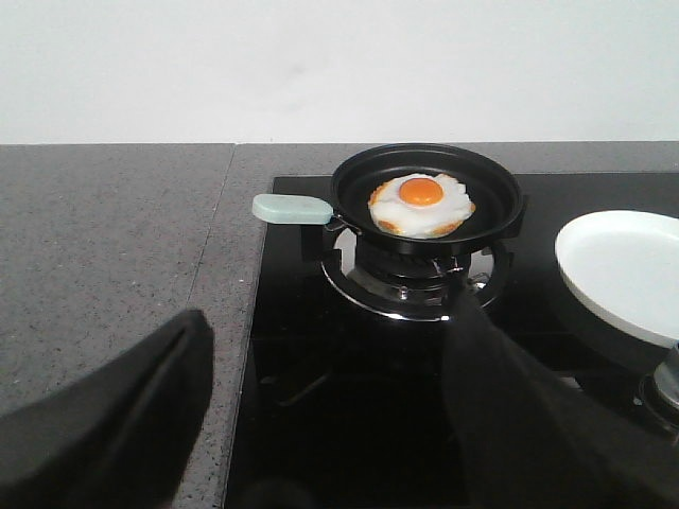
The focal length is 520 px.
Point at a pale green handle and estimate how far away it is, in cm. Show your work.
Pixel: (281, 209)
Edges: (252, 207), (332, 211)
Apparent size = √((332 − 252)² + (211 − 207)²) = 80 px
Actual size ≈ 6.1 cm
Depth = focal length × actual size / apparent size = 520 × 6.1 / 80 = 39.6 cm
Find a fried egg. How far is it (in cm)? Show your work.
Pixel: (416, 206)
Edges: (368, 205), (474, 205)
Apparent size = 474 − 368 = 106 px
Actual size ≈ 9.2 cm
Depth = focal length × actual size / apparent size = 520 × 9.2 / 106 = 45.1 cm
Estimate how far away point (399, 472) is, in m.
0.333
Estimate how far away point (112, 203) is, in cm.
59.3
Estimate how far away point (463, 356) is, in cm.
11.1
